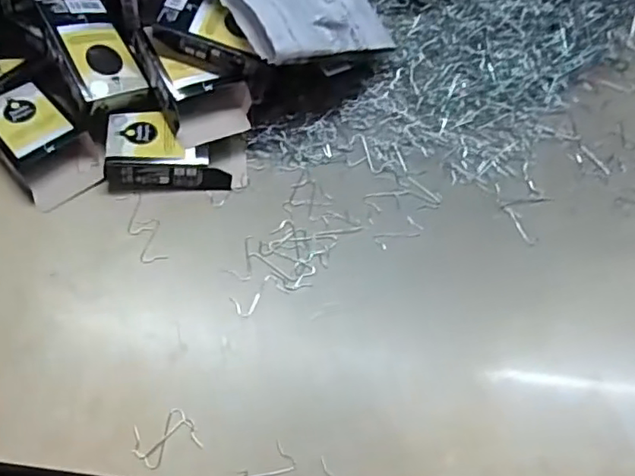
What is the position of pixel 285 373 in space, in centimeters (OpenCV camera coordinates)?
(-2.0, 8.0, 35.1)

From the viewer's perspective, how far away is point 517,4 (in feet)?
1.681

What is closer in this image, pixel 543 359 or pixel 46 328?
pixel 46 328

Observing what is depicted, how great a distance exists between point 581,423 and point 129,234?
0.295 meters

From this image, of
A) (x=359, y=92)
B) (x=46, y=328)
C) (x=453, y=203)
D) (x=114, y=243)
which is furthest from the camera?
(x=359, y=92)

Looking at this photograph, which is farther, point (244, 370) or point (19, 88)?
point (19, 88)

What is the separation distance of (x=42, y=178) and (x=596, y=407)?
0.375 metres

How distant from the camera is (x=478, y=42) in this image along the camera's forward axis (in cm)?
51.0

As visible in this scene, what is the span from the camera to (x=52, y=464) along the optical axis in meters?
0.294

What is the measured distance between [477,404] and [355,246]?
0.399 feet

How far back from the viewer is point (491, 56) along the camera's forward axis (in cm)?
50.6

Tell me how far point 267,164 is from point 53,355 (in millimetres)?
200

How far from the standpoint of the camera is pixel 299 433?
13.04 inches

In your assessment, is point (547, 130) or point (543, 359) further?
point (547, 130)

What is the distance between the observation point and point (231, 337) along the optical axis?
0.357 meters

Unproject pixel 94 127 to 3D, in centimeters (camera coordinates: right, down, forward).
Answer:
(-15.9, -7.9, 40.7)

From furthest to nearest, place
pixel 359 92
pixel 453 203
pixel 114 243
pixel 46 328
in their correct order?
pixel 359 92, pixel 453 203, pixel 114 243, pixel 46 328

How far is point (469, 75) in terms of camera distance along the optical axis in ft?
1.640

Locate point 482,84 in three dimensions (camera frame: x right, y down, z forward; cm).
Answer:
(12.5, -11.9, 49.8)

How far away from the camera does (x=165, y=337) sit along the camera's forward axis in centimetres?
34.8

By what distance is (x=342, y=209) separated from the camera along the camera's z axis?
0.421 meters

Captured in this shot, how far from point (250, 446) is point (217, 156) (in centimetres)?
20.6

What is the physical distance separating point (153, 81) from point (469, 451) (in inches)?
12.38
